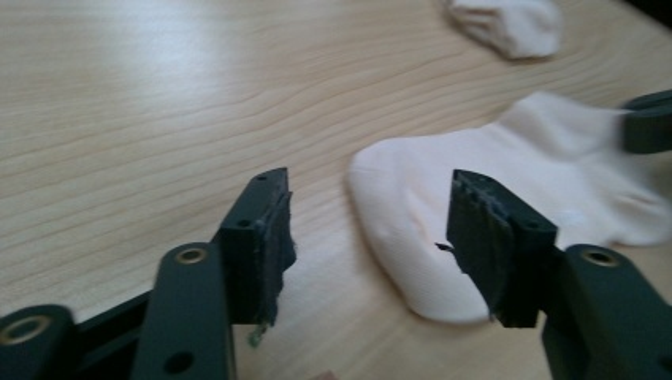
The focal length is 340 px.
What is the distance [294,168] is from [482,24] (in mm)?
194

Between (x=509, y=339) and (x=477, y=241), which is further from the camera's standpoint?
(x=509, y=339)

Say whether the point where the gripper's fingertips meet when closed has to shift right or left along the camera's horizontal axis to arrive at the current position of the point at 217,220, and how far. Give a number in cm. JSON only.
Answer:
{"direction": "left", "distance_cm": 5.1}

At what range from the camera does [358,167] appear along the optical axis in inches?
5.69

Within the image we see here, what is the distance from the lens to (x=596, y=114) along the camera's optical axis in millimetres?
184

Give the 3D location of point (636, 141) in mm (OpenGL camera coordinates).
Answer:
(149, 24, -168)

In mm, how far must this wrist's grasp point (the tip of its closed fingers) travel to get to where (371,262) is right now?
23

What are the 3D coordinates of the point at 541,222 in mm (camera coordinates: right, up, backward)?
(43, -7, -72)

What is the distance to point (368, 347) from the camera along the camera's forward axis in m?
0.106

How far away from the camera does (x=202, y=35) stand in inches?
7.02

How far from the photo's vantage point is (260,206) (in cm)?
7.6

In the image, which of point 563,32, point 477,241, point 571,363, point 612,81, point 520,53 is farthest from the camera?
point 563,32

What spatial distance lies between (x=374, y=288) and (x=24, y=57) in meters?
0.169

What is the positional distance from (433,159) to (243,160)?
0.283 ft

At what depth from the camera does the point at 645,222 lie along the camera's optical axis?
0.168 meters

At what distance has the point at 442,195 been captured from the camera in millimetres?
145

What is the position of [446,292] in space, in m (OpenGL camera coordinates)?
(0.039, -0.036, -0.119)

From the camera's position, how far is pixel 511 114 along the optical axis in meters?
0.189

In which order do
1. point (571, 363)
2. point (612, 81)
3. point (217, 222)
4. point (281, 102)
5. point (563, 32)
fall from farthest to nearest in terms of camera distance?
point (563, 32) > point (612, 81) > point (281, 102) > point (217, 222) > point (571, 363)

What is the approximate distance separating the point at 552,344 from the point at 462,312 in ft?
0.177

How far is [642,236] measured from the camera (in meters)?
0.165

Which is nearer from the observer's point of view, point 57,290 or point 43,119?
point 57,290

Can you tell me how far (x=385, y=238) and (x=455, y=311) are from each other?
34mm

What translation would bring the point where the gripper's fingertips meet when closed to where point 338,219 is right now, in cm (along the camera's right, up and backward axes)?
(-0.9, -0.5, -1.9)

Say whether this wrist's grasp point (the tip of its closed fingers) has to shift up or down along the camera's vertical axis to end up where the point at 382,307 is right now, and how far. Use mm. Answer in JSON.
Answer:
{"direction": "down", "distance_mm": 33}

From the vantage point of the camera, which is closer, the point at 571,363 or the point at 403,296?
the point at 571,363

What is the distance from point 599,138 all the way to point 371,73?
0.420 feet
